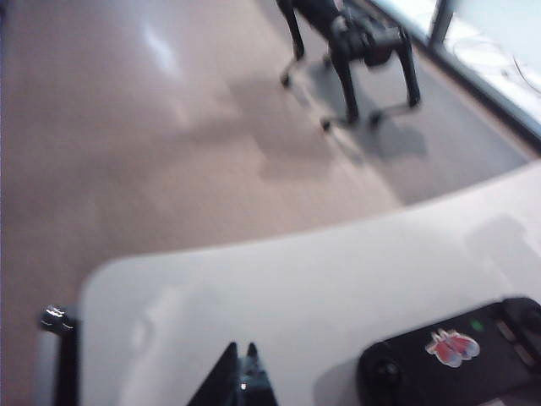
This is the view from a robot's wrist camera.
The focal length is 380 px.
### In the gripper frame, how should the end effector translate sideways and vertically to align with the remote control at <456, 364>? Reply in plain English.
To line the gripper up with the remote control at <456, 364> in its own frame, it should move 179 millimetres to the right and 234 millimetres down.

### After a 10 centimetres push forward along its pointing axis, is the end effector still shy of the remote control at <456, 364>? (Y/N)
Y

